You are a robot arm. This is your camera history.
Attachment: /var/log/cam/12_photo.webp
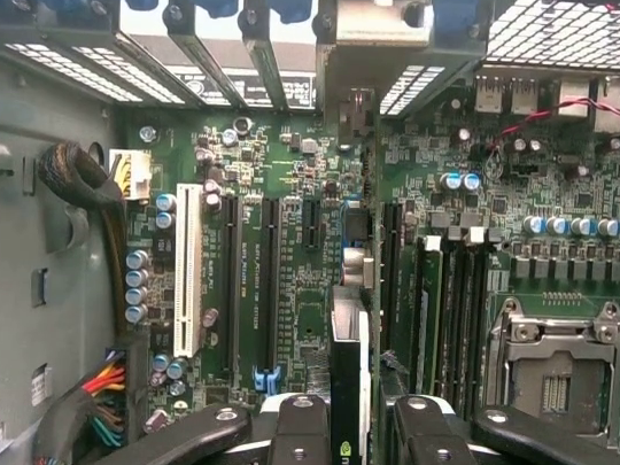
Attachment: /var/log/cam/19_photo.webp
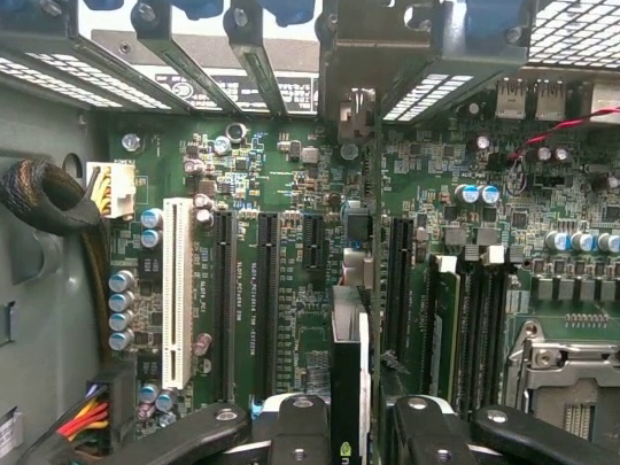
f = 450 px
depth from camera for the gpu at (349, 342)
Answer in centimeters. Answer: 12.4cm
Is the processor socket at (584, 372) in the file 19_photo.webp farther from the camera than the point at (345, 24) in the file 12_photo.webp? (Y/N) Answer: Y
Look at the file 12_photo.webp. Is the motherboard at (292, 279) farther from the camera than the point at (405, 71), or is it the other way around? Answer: the motherboard at (292, 279)
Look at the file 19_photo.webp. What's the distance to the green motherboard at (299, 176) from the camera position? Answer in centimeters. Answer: 21.1cm
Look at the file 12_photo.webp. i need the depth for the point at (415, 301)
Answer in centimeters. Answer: 23.5cm
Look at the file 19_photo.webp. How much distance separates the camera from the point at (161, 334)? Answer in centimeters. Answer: 21.8cm
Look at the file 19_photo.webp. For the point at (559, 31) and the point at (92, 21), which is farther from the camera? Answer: the point at (559, 31)
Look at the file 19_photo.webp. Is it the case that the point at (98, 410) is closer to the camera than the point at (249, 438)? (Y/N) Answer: N
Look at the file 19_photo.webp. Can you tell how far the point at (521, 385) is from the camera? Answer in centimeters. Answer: 21.6cm
